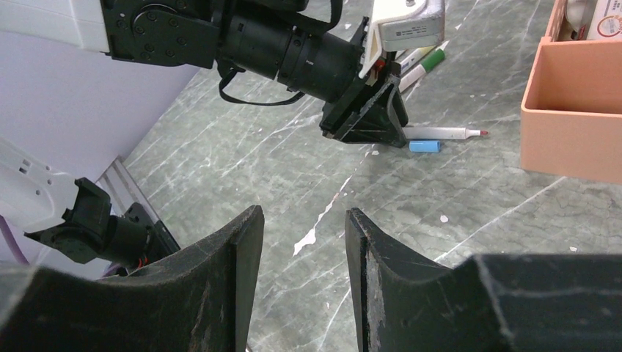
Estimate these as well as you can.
[request] Gripper yanks the blue cap at (419, 146) sideways, camera view: which way does it go, right or left?
(A) right (B) left
[reply] B
[request] If you read the photo like a line of English text, does the green cap at (435, 58) come after or before the middle?
(A) before (B) after
[reply] B
